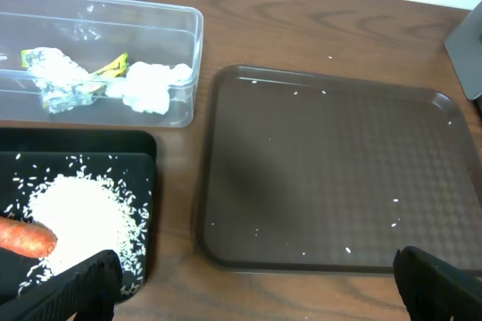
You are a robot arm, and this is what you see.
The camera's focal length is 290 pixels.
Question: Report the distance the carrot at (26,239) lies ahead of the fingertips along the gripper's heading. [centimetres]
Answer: 15 centimetres

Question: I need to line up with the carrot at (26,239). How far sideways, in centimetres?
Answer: 23 centimetres to the left

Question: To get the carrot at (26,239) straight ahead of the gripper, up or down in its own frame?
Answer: down

